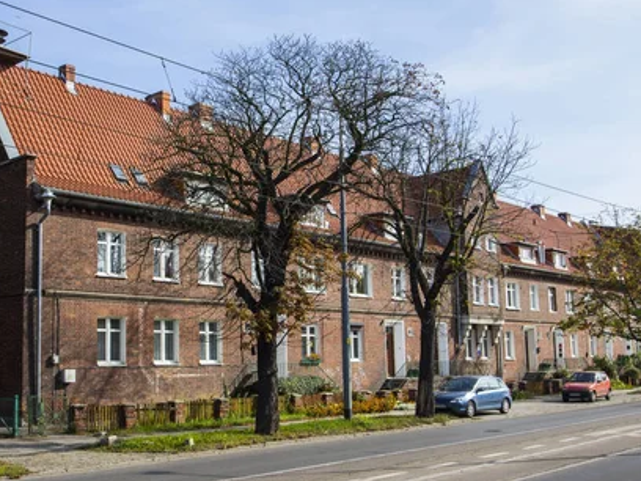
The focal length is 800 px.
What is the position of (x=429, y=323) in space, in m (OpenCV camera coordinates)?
(3.80, 2.88, 28.11)

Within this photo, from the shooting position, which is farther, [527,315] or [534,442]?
[527,315]

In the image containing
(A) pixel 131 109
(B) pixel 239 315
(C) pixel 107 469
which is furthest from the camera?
(A) pixel 131 109

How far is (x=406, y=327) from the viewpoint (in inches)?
1573

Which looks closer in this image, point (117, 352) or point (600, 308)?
point (117, 352)

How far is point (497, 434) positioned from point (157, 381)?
11.7m

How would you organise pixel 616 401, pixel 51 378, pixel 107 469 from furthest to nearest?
pixel 616 401 > pixel 51 378 > pixel 107 469

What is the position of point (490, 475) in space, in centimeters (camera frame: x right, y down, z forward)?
(277, 382, 1311)

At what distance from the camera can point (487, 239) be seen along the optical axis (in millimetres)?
47633

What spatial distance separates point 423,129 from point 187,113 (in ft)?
24.6

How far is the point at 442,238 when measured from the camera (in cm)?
4551

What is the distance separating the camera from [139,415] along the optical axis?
23463 millimetres

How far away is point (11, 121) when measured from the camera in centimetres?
2631

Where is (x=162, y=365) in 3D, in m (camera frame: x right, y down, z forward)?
(-5.48, 4.34, 27.36)

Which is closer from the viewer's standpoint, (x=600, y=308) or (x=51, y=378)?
(x=51, y=378)

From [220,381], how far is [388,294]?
12174 mm

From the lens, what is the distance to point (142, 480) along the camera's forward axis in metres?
13.7

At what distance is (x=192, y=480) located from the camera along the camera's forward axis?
13.3 metres

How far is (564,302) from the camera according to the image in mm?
55128

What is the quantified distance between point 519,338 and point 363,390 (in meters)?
17.2

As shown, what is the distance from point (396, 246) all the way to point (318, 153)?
59.1ft

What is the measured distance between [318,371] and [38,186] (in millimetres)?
14438

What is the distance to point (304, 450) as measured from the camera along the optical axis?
1833 cm
